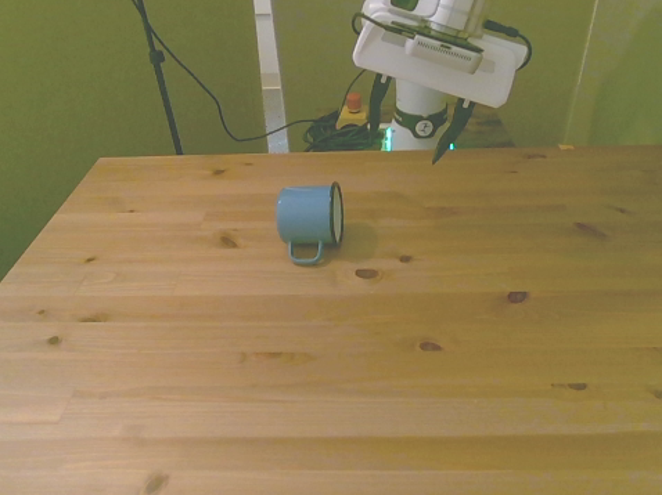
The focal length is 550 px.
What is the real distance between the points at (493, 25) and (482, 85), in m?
0.070
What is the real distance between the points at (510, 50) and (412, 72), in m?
0.118
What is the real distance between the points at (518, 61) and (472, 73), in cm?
5.8
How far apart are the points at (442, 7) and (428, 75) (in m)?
0.086
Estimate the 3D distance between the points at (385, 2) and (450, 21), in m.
0.078
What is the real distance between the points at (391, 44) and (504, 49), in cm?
13.4
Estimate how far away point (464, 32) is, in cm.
62.3
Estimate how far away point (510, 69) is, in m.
0.654
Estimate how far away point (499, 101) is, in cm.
67.2
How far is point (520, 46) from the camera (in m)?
0.655
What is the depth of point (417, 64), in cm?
66.6
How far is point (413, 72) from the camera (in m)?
0.671
